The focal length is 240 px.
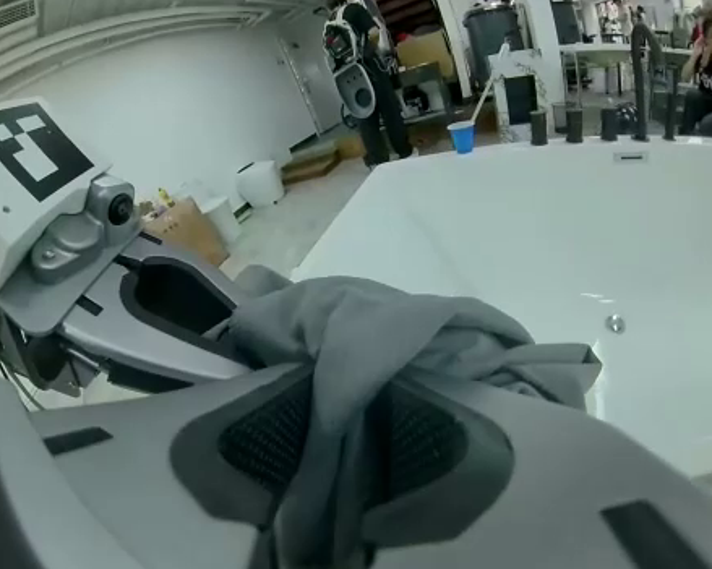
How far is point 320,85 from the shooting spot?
362.5 cm

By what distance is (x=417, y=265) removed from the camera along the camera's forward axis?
29.09 inches

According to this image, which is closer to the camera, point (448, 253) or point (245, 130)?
point (448, 253)

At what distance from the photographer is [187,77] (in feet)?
5.951

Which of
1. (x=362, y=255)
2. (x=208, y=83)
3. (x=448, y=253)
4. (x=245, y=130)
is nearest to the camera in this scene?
(x=362, y=255)

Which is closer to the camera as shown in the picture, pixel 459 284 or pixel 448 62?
pixel 459 284

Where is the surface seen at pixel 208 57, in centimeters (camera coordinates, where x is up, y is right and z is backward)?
(275.3, -186.6, -193.0)

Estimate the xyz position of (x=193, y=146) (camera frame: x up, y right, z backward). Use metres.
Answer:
(1.490, -1.840, -2.136)

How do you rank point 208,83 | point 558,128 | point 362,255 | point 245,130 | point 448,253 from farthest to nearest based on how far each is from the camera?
point 245,130
point 208,83
point 558,128
point 448,253
point 362,255

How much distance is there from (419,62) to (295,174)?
2.039 meters

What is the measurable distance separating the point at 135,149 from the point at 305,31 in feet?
12.356

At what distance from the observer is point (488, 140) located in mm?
1949

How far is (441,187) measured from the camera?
0.651 metres

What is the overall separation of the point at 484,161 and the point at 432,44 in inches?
91.26

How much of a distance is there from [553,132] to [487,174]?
2181 mm

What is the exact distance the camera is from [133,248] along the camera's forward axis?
106 millimetres

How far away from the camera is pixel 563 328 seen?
0.600 meters

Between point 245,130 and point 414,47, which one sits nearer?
point 414,47

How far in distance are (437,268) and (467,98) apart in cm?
259.9

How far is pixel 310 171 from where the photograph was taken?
2877 mm

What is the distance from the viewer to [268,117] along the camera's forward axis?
9.621ft

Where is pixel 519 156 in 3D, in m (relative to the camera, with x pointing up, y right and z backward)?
(0.316, 0.431, -0.507)

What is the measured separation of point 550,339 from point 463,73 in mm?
2794
